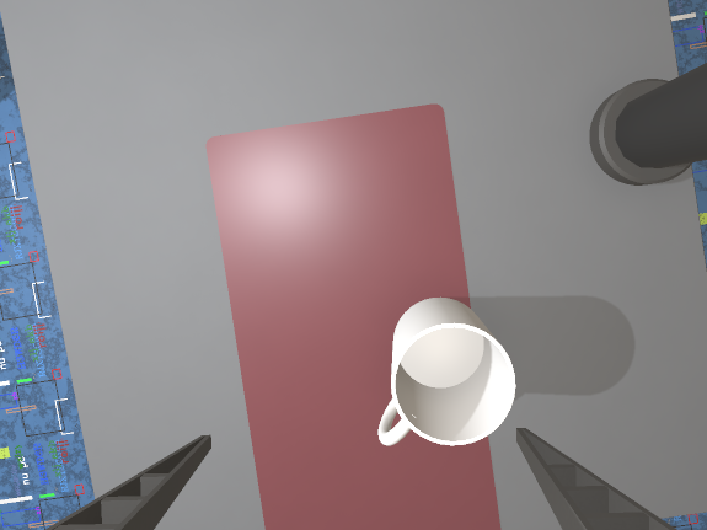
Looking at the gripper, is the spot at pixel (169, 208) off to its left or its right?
left
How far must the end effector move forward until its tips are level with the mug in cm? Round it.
25 cm
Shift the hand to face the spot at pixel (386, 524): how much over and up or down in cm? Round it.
1 cm to the right, then 22 cm down
